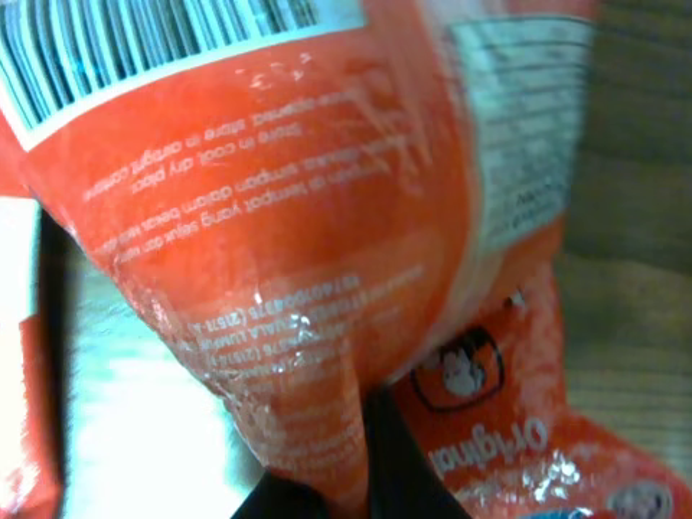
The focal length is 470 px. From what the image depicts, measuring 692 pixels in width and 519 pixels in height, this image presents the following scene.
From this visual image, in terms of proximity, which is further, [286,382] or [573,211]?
[573,211]

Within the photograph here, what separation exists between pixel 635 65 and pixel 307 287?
0.106 metres

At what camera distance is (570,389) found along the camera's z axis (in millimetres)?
123

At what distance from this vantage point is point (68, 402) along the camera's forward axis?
0.110m

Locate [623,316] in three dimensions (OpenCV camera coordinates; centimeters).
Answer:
(7.2, 1.5, 12.3)

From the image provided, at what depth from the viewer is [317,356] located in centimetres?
6.8

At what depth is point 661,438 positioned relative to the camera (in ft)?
0.418

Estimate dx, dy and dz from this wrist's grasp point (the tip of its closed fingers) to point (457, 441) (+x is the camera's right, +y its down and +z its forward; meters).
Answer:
(0.025, 0.003, 0.002)

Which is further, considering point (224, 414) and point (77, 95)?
point (224, 414)

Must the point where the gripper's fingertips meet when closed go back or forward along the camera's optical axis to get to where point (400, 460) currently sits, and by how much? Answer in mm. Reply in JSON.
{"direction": "back", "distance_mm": 30}

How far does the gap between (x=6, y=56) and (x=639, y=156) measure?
138mm

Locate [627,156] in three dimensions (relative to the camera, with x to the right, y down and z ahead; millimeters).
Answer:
(71, -26, 119)

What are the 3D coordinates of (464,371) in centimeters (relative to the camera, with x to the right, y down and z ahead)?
(2.5, 2.3, 9.8)

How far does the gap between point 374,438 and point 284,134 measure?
4.8 cm

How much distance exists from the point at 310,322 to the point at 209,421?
62 mm

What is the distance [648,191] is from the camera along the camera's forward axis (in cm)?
12.0

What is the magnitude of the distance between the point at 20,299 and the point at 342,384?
72 mm

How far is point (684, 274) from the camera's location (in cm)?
12.4

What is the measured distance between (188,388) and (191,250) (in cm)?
5.9

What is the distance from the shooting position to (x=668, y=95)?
4.67 inches

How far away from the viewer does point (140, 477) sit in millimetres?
114

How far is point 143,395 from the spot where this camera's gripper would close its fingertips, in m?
0.050

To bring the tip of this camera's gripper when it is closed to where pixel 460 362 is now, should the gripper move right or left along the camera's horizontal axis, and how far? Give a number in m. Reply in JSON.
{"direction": "right", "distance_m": 0.026}

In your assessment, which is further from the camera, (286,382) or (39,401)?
(39,401)

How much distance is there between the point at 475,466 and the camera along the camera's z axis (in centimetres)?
9.7
